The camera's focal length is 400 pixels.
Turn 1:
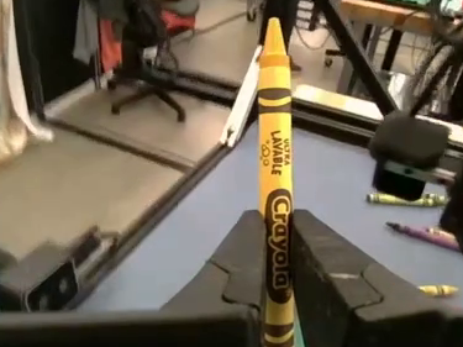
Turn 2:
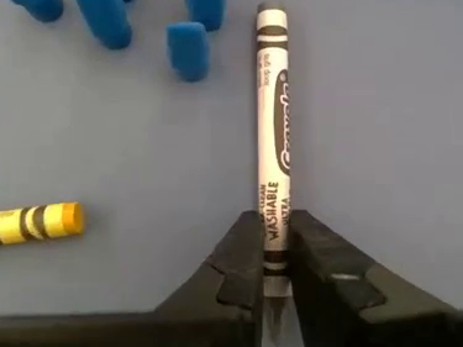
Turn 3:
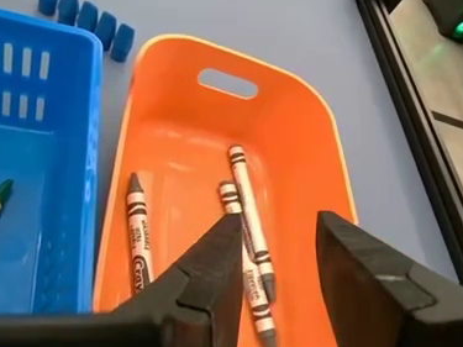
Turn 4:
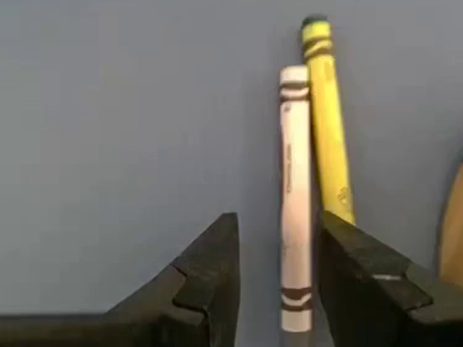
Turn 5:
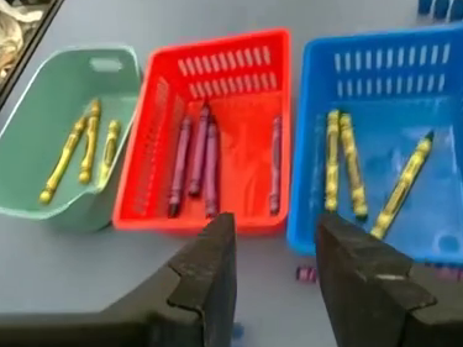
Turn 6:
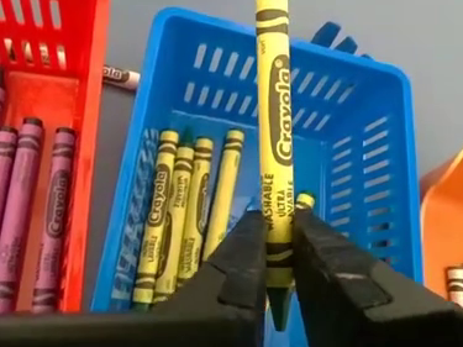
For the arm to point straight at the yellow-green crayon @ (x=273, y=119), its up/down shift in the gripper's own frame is 3.2 cm up.
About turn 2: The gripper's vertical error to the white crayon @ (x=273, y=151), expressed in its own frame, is 2.3 cm up.
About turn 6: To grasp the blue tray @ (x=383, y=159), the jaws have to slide right.
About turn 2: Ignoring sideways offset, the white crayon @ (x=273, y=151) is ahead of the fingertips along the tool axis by 0.6 cm.
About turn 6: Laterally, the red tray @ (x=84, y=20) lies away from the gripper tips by 7.2 cm left.
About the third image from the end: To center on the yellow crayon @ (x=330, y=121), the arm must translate right.
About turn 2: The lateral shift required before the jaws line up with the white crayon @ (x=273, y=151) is 0.1 cm left.
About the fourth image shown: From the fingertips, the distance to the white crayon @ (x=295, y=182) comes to 1.8 cm.
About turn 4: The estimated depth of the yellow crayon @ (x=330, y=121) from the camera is 12.0 cm.
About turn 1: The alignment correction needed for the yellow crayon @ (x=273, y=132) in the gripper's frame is 0.1 cm left and 2.9 cm up.
